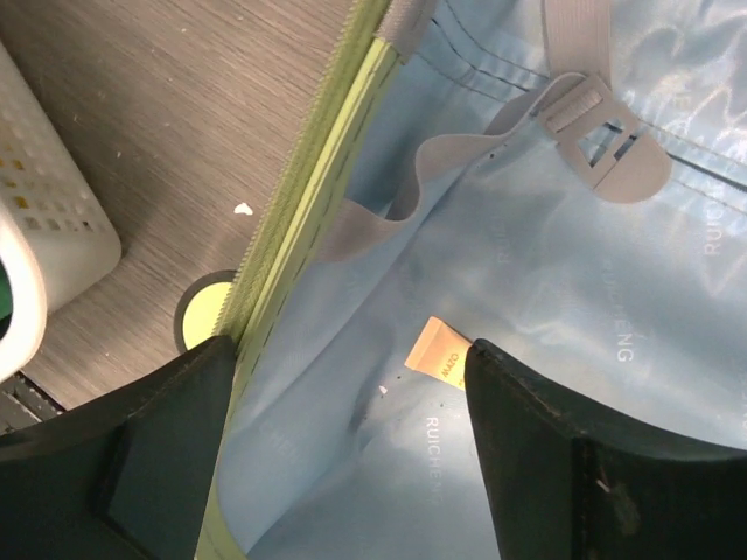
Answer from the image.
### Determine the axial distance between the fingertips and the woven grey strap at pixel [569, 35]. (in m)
0.123 m

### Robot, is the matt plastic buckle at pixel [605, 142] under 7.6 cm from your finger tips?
No

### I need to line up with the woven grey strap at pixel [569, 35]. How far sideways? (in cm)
Right by 8.9 cm

